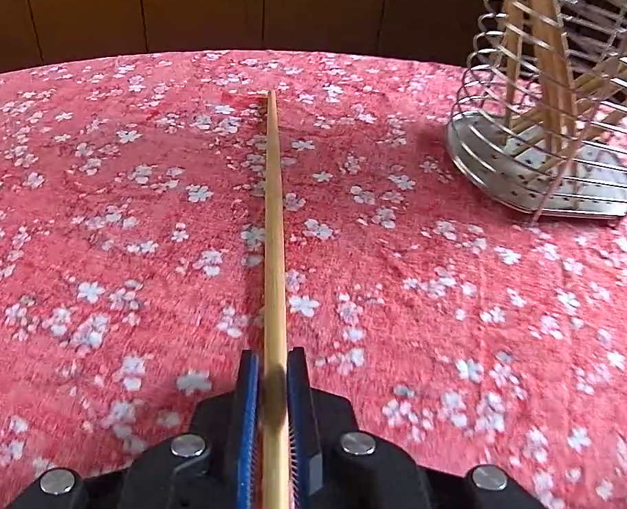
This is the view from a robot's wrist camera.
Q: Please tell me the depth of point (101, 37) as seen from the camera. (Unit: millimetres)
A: Depth: 1105 millimetres.
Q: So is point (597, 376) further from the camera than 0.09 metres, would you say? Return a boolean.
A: true
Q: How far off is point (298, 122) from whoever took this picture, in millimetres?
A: It's roughly 223 millimetres from the lens.
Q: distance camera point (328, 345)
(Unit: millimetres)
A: Estimated at 143 millimetres.
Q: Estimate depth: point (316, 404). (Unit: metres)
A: 0.092 metres, roughly.
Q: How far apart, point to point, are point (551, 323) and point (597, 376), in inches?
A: 1.3 inches
